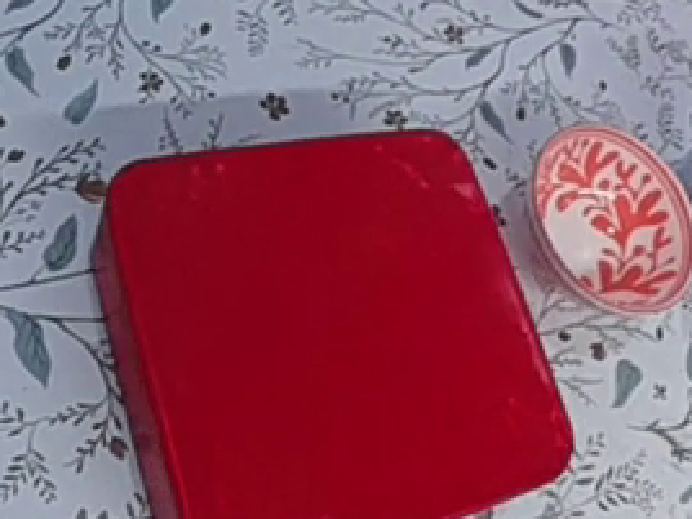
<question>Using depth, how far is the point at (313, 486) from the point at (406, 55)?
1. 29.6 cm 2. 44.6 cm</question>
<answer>1</answer>
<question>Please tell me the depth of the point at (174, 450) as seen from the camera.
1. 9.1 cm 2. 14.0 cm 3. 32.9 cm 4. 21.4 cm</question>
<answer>3</answer>
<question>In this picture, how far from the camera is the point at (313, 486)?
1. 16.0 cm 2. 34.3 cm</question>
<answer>2</answer>
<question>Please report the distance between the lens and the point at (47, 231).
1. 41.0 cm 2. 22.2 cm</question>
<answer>1</answer>
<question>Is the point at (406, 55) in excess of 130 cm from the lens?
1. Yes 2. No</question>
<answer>2</answer>
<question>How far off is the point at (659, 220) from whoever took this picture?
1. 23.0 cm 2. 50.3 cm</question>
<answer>2</answer>
